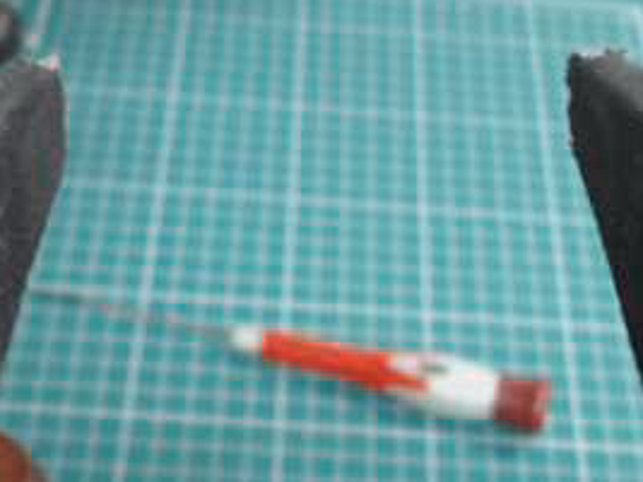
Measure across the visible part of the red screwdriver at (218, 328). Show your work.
Real size ≈ 18.0 cm
Edge pixels: (40, 284), (547, 411)
Size in pixels = √((547 − 40)² + (411 − 284)²) = 523 px
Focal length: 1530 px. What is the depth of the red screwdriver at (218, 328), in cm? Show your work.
Distance = focal length × real size ÷ size in pixels = 1530 × 18.0 ÷ 523 = 52.7 cm
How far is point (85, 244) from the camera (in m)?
0.552
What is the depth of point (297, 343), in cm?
51.9
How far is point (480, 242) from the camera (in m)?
0.573
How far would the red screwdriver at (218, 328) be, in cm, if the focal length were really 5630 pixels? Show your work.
Distance = focal length × real size ÷ size in pixels = 5630 × 18.0 ÷ 523 = 193.8 cm
